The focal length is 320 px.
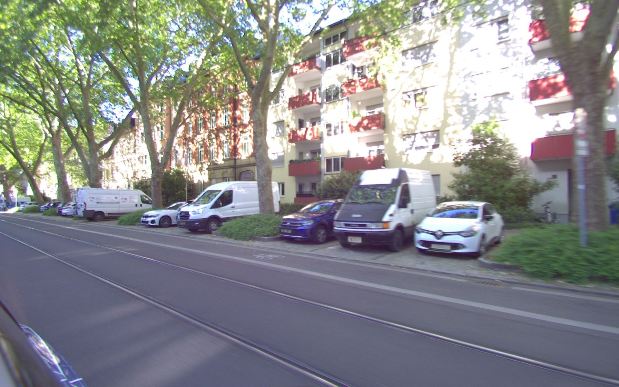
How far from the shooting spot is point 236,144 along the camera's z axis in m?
33.3

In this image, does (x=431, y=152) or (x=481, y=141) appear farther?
(x=431, y=152)

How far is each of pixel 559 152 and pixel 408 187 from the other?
395 inches

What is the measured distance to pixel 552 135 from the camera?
16.4m

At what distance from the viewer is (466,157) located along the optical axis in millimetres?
16032

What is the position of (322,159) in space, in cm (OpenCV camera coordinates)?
(147, -256, 2588)

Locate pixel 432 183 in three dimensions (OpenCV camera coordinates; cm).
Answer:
(495, -32, 1243)

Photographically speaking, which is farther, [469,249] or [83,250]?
[83,250]

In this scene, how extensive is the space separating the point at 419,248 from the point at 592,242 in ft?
12.2

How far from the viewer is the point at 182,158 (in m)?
40.6

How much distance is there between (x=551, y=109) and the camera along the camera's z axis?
1631 cm

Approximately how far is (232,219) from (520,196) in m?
13.4

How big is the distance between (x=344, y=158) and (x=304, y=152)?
19.1 ft

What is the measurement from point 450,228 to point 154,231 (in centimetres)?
1438

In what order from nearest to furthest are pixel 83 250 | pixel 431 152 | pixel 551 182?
pixel 83 250 < pixel 551 182 < pixel 431 152

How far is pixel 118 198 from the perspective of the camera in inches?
991

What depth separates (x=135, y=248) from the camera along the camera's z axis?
1014 centimetres

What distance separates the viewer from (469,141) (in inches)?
634

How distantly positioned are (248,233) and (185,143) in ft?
84.3

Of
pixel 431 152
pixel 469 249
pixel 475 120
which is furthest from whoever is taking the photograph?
pixel 431 152

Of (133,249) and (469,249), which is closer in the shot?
(469,249)

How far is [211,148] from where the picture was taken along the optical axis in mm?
36150

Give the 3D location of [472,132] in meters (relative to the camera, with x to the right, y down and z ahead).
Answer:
(8.53, -2.97, 16.37)
